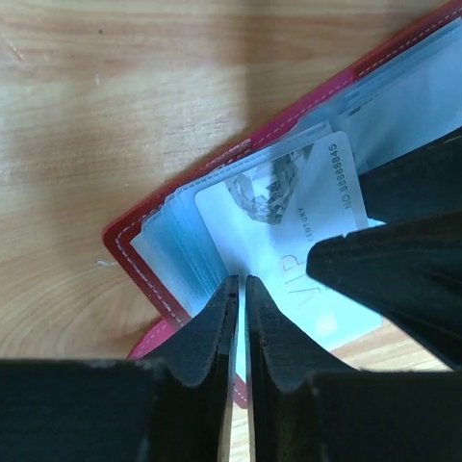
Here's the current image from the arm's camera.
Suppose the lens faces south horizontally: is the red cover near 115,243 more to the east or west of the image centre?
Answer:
east
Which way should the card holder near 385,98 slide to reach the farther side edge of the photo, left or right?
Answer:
left
